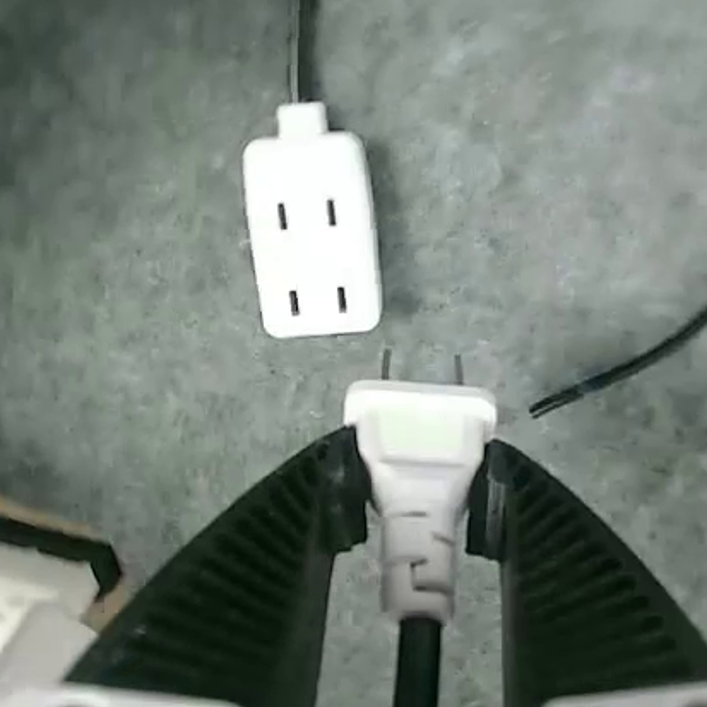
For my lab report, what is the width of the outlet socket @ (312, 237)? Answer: 3.0 cm.
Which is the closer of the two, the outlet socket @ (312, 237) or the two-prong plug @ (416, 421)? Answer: The two-prong plug.
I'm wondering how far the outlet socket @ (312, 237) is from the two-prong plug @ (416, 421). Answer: 7.8 cm.
